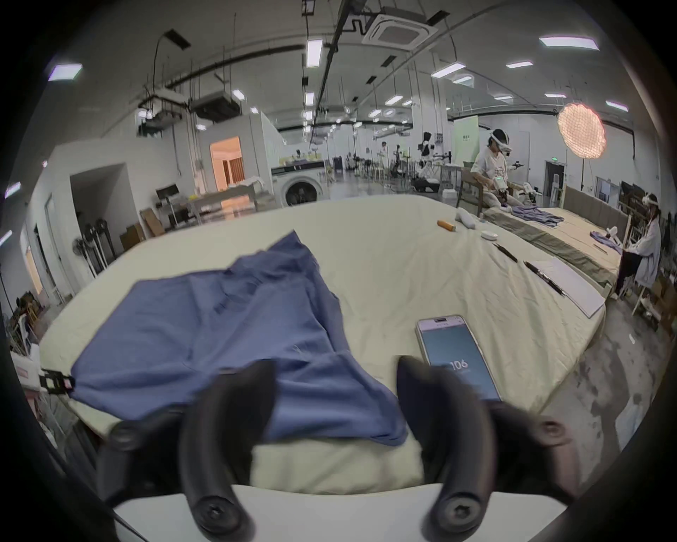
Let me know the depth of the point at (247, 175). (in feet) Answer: 19.4 feet or so.
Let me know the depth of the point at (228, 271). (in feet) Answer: 1.3 feet or so.
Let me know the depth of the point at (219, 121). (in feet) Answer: 15.2 feet or so.
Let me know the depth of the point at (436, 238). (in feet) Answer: 1.7 feet or so.
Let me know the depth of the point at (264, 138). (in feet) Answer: 18.2 feet or so.
